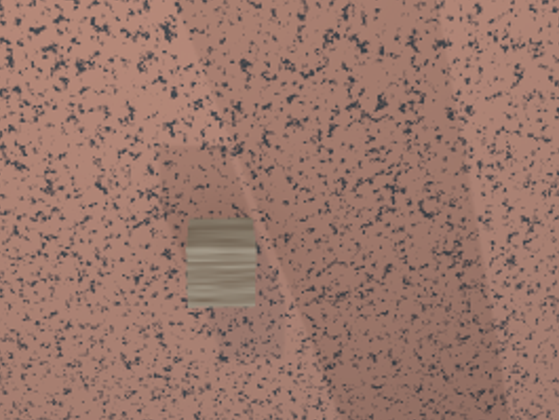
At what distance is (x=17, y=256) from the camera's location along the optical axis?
0.241 m

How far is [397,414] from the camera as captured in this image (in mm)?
296

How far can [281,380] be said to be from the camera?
0.281 m

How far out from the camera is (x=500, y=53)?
0.740ft

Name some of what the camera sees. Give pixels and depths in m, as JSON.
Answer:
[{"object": "cube", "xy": [220, 262], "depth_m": 0.221}]

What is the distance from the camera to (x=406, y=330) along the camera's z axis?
275mm

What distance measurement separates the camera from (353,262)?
25.8 centimetres

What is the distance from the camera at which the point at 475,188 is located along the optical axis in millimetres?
248

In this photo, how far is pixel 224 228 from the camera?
9.18 inches
